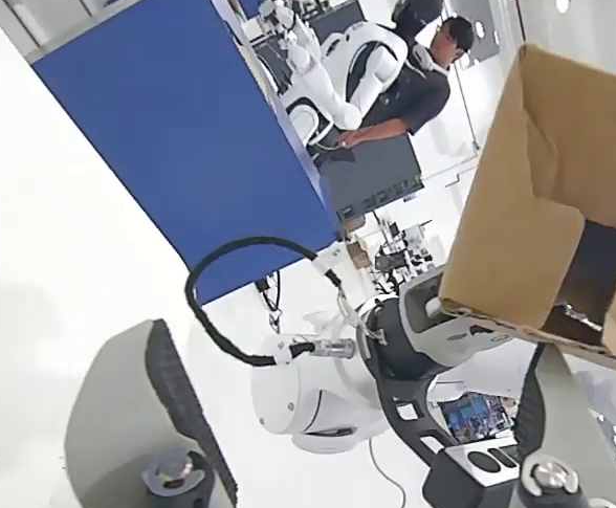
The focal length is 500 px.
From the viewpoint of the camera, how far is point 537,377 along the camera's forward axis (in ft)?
0.345

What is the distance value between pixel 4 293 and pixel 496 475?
14.26 inches

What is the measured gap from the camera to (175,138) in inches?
45.72

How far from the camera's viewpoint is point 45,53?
1.098 meters

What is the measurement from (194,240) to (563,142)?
1.191 m

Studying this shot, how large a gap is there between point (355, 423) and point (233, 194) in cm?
93.4

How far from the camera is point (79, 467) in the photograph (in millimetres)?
89

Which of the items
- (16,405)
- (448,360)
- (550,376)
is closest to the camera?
(550,376)

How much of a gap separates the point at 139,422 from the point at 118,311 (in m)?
0.445

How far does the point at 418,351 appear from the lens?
28.6cm

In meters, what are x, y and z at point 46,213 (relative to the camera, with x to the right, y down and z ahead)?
(-0.225, -0.033, 0.491)

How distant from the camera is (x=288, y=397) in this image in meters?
0.347

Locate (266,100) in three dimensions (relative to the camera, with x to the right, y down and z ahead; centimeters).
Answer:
(-8.1, -31.6, 115.8)

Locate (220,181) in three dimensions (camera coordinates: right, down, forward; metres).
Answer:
(-0.190, -0.155, 1.219)

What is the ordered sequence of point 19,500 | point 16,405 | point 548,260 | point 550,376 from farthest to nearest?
point 16,405 > point 19,500 > point 548,260 > point 550,376

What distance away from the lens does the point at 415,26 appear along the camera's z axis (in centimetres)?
238.9

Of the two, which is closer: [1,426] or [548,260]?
[548,260]

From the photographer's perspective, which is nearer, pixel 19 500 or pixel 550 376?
pixel 550 376

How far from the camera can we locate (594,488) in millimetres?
75

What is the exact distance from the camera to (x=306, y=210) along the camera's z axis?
1269mm

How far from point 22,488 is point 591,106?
368 millimetres

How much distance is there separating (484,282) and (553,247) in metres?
0.022
